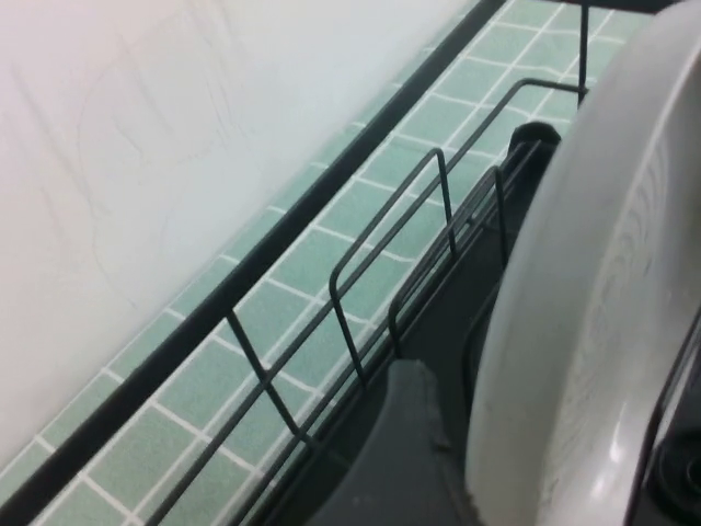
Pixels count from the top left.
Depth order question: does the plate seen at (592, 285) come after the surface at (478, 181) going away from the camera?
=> nope
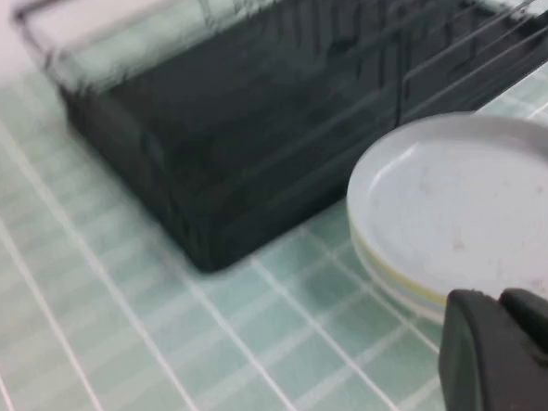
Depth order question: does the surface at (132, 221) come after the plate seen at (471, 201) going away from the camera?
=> yep
